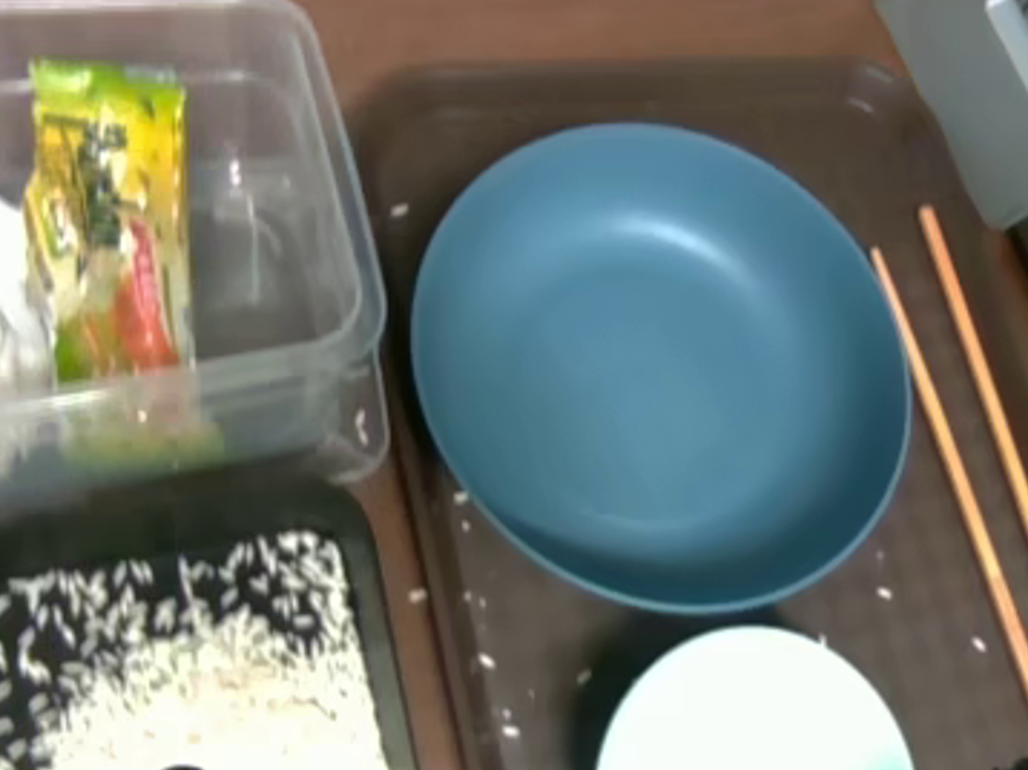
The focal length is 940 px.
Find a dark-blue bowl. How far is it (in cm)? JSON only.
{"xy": [664, 377], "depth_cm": 40.1}
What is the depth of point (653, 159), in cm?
38.8
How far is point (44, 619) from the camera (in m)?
0.315
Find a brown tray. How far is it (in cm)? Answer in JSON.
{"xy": [549, 647], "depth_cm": 35.9}
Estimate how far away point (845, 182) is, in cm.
46.1
